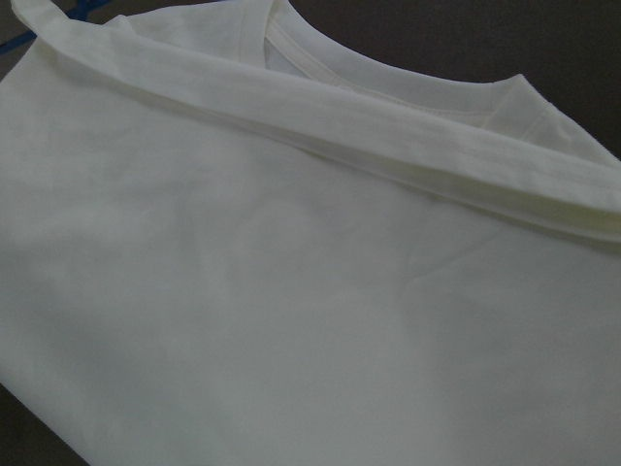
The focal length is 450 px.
Operator: Give the 3D distance separating the surface at (147, 298) and the surface at (423, 25). In centimetres, please. No need to be exact. Digits only.
Robot: 24
Operator: Say the depth of the surface at (266, 225). In centimetres, please. No need to be exact. Digits only.
Robot: 28
Operator: What's the z-distance of the surface at (440, 285) from the camera? In centimetres, please. No need to be exact. Digits only.
Robot: 25
Operator: dist the surface at (440, 285) to the surface at (334, 318)? In centimetres, please. No need to be exact. Digits only.
Robot: 6
Operator: In three-dimensional space, how far apart are the surface at (49, 198) and the surface at (266, 225)? In centimetres, please. No need to be exact. Digits only.
Robot: 17
Operator: Depth order question: does the surface at (350, 341) come after the surface at (49, 198) going away from the camera? (yes/no)
Robot: No
Operator: Give me the range from the camera to the surface at (334, 318). In centimetres, please. No need to be exact. Digits only.
Robot: 26
Operator: At what distance from the camera does the surface at (147, 298) appear? In centimetres, please. No need to be exact. Digits only.
Robot: 29
